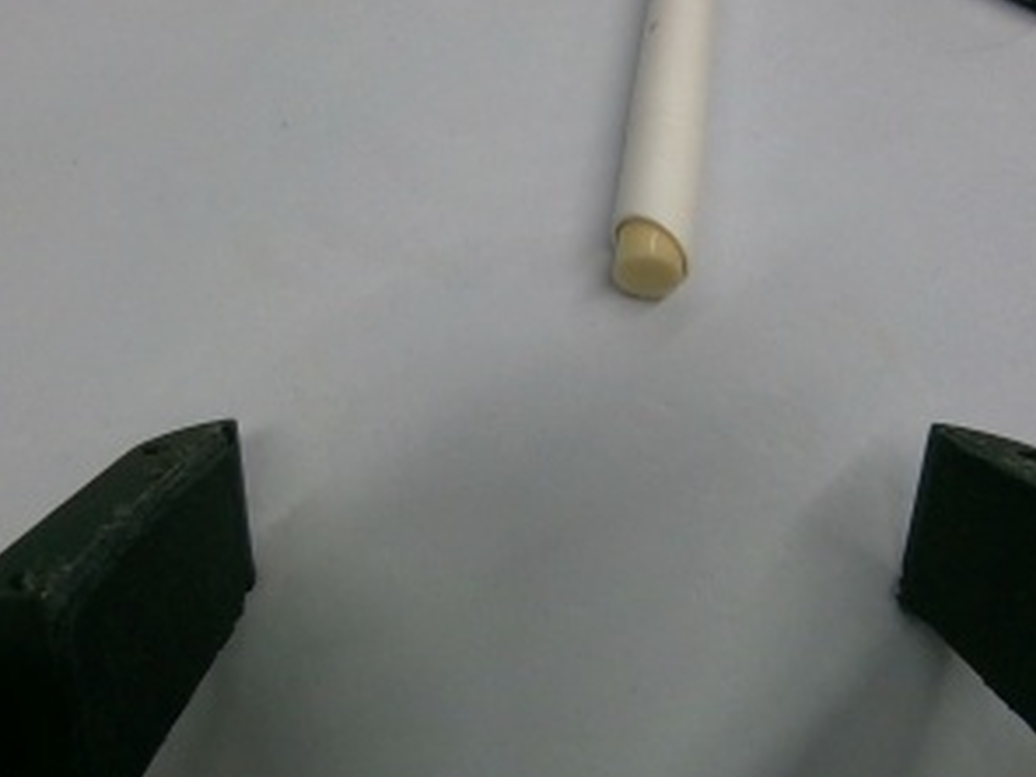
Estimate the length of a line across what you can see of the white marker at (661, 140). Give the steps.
Real span ≈ 1.2 cm
Endpoints: (628, 136), (700, 145)
Span in pixels = √((700 - 628)² + (145 - 136)²) = 73 px
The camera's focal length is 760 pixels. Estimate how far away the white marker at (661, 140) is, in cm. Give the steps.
Distance from the camera = focal length · real span / span in pixels = 760 · 1.2 / 73 = 12.5 cm
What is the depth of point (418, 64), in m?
0.144
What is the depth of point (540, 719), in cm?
9.6
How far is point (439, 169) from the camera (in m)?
0.134
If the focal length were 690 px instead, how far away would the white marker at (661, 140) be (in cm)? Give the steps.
Distance from the camera = focal length · real span / span in pixels = 690 · 1.2 / 73 = 11.3 cm
